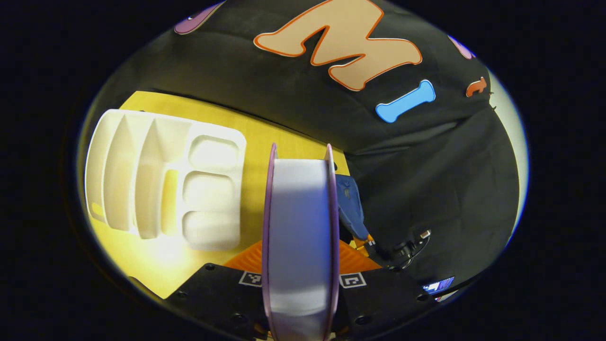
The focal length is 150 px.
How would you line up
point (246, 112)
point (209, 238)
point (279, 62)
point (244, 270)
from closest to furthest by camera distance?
point (244, 270)
point (209, 238)
point (279, 62)
point (246, 112)

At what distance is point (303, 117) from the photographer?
0.504 meters

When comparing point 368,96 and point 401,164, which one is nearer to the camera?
point 368,96

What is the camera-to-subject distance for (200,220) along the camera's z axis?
7.03 inches

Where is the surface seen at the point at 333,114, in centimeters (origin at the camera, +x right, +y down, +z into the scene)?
(10.3, -23.5, 49.0)

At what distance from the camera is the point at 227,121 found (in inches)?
17.40

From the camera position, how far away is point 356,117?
50.3 centimetres

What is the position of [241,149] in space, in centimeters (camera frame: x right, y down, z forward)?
(-10.8, -4.7, 24.6)

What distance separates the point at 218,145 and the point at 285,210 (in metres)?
0.208

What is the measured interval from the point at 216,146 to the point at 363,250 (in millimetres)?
418

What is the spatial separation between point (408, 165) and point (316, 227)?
82.9 centimetres

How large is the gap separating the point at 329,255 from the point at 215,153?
236mm

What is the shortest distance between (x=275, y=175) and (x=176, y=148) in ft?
0.951

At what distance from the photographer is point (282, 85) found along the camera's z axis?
34.2 cm

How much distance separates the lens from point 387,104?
0.419 metres

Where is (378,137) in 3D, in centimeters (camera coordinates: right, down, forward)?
(35.5, -19.6, 64.4)

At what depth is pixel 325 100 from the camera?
1.353 ft

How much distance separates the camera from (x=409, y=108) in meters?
0.418

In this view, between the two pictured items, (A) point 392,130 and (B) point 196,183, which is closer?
(B) point 196,183

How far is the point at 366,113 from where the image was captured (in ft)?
1.563

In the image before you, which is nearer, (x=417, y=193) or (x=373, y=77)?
(x=373, y=77)

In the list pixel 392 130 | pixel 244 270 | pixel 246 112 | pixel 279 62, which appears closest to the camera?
pixel 244 270

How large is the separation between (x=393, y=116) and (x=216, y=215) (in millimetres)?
650
